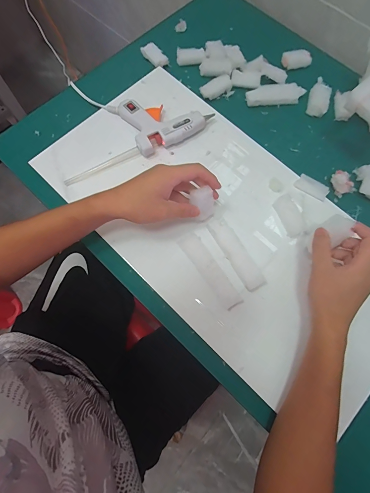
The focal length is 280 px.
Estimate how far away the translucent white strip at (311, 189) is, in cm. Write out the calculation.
Edges: (297, 179), (326, 195)
Physical size ≈ 5.5 cm
Size in pixels = √((326 - 297)² + (195 - 179)²) = 33 px
Distance = focal length · physical size / size in pixels = 280 · 5.5 / 33 = 46.7 cm
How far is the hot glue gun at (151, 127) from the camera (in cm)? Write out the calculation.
Edges: (104, 108), (205, 126)
Physical size ≈ 17.7 cm
Size in pixels = √((205 - 104)² + (126 - 108)²) = 103 px
Distance = focal length · physical size / size in pixels = 280 · 17.7 / 103 = 48.1 cm
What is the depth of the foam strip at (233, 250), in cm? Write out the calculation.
Edges: (211, 218), (259, 287)
Physical size ≈ 12.4 cm
Size in pixels = √((259 - 211)² + (287 - 218)²) = 84 px
Distance = focal length · physical size / size in pixels = 280 · 12.4 / 84 = 41.3 cm
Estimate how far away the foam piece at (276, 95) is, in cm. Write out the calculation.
Edges: (245, 95), (306, 91)
Physical size ≈ 11.3 cm
Size in pixels = √((306 - 245)² + (95 - 91)²) = 61 px
Distance = focal length · physical size / size in pixels = 280 · 11.3 / 61 = 51.9 cm
